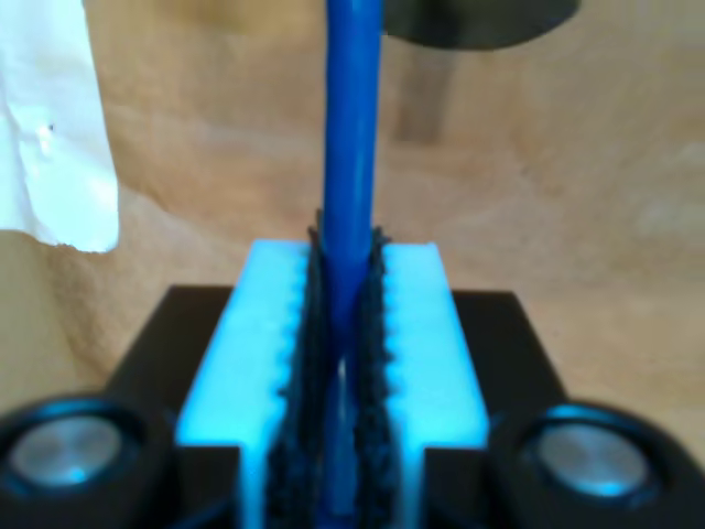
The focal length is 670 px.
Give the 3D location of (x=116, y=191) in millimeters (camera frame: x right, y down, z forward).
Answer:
(-74, -21, 204)

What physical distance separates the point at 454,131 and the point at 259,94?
54 mm

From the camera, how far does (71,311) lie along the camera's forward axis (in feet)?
0.736

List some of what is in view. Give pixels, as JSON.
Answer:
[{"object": "thin bright-blue ethernet cable", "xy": [350, 165]}]

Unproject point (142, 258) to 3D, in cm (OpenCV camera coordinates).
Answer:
(-6.9, -0.1, 21.4)

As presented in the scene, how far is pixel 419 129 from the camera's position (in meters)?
0.177

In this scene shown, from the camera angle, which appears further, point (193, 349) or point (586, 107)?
point (586, 107)

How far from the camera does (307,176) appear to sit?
0.192m

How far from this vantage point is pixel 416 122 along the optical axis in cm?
17.6

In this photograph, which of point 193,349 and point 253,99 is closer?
point 193,349

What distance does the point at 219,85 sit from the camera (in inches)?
7.22

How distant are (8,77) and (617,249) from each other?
0.579 ft

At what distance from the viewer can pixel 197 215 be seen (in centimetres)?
20.3

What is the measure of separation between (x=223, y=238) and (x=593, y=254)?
0.108m

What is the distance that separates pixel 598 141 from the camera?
6.72 inches

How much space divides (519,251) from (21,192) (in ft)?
0.495

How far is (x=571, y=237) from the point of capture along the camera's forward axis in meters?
0.186
